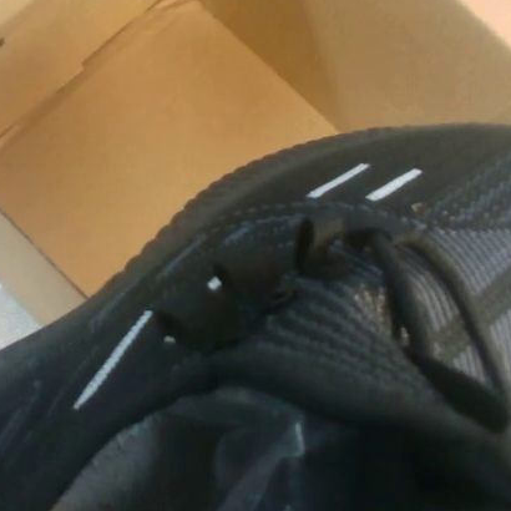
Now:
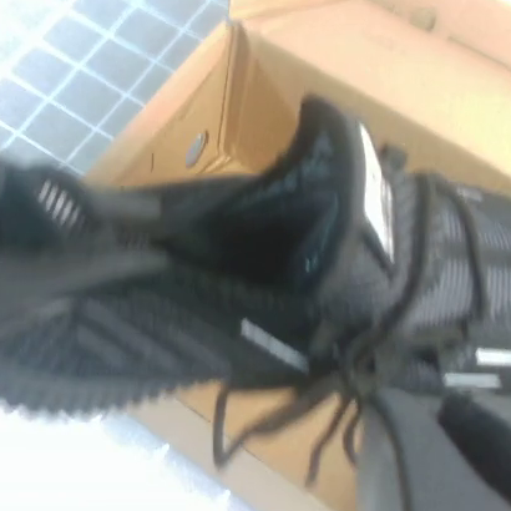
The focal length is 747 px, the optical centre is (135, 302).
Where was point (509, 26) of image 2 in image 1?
out of view
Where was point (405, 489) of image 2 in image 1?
on the gripper
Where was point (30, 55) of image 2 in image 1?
out of view
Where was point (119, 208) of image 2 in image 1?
moved
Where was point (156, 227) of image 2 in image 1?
moved
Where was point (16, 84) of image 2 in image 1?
out of view
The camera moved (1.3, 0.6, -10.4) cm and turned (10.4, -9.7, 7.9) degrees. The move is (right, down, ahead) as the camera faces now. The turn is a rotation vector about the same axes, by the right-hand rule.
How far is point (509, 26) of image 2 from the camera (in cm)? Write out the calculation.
Same point in image 1: out of view, so can't triangulate
Estimated depth ≈ 53.2 cm
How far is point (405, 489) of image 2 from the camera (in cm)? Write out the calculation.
Same point in image 1: it moves with the camera, so can't triangulate
Estimated depth ≈ 8.5 cm
